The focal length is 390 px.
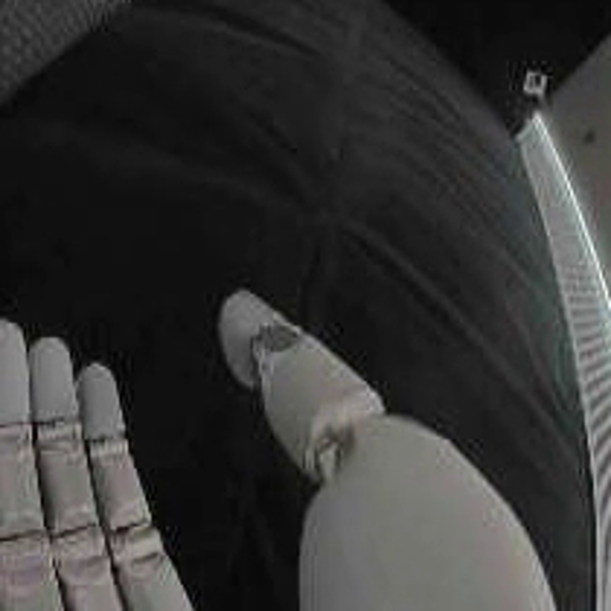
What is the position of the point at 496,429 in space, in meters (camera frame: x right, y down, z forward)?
(0.477, 0.215, 0.908)

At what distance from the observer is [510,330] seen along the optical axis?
1178 millimetres

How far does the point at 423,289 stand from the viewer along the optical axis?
0.981 meters

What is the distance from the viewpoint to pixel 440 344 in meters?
0.918

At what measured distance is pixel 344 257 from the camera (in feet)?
2.865

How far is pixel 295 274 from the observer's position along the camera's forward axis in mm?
766

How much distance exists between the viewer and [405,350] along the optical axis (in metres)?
0.838

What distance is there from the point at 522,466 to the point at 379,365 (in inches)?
19.22

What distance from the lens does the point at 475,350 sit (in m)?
1.000

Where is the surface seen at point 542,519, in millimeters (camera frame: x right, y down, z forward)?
(641, 392, 881)

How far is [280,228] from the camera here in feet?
2.646

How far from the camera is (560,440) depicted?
110.0 centimetres

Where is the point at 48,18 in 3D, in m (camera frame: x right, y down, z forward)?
(-0.185, -0.199, 0.250)
